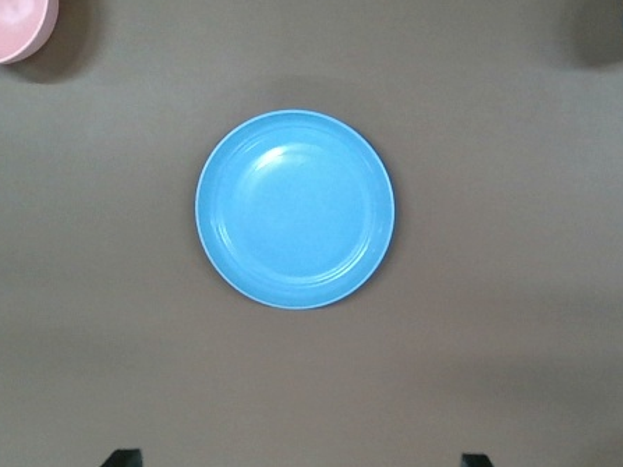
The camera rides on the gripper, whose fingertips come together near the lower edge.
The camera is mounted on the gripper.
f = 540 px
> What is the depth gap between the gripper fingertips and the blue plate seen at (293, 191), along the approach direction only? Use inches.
Estimated 15.8in.
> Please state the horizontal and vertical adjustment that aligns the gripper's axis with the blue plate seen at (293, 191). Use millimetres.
Shift 35mm left and 94mm up.
